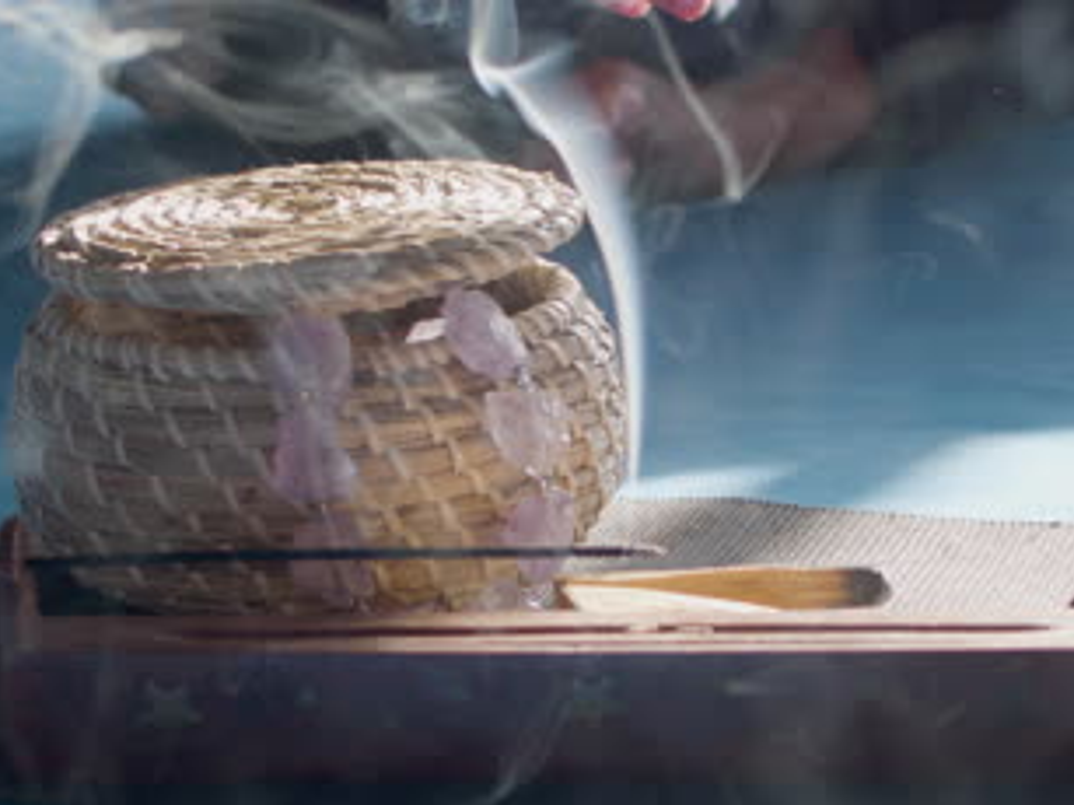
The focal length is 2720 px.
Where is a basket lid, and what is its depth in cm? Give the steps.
Position in the image: (313, 239)
Endpoints: (33, 253), (578, 211)
Apparent size = sqrt((578 - 33)^2 + (253 - 211)^2) = 547 px
Actual size ≈ 13.4 cm
Depth = focal length * actual size / apparent size = 2720 * 13.4 / 547 = 66.6 cm
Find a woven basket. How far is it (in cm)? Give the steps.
Position in the image: (215, 404)
Endpoints: (12, 439), (613, 362)
Apparent size = sqrt((613 - 12)^2 + (439 - 362)^2) = 606 px
Actual size ≈ 14.9 cm
Depth = focal length * actual size / apparent size = 2720 * 14.9 / 606 = 66.9 cm
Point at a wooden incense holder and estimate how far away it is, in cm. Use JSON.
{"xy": [596, 691], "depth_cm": 61.7}
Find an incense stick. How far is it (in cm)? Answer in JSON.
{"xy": [302, 554], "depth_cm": 65.8}
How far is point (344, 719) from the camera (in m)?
0.626
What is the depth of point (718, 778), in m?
0.630
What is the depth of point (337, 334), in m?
0.651
